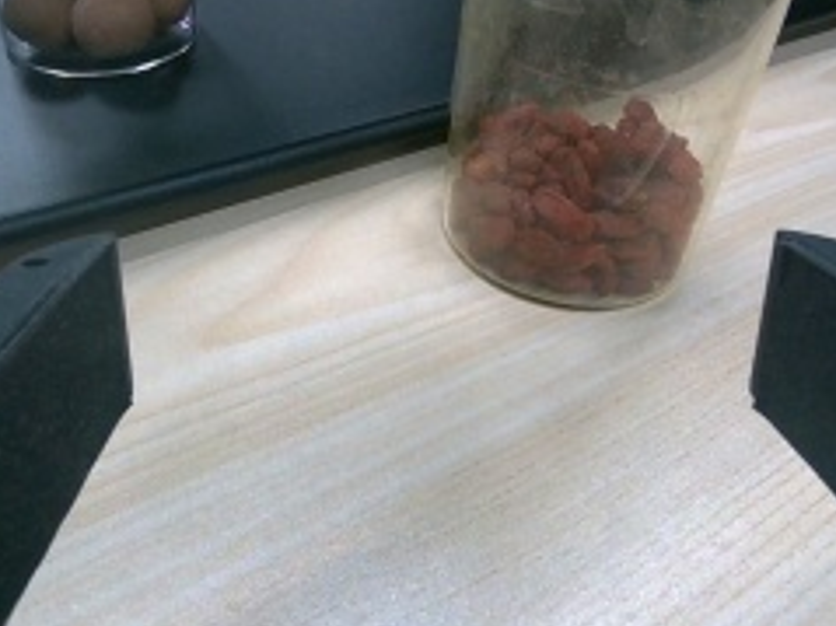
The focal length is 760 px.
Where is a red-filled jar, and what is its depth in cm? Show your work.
Location: (592, 92)
Edge pixels: (464, 23), (766, 57)
Span in the image = sqrt((766 - 464)^2 + (57 - 23)^2) = 304 px
Real span: about 6.0 cm
Distance = focal length * real span / span in the image = 760 * 6.0 / 304 = 15.0 cm
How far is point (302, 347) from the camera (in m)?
0.167
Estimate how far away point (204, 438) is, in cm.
14.8
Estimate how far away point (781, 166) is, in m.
0.230
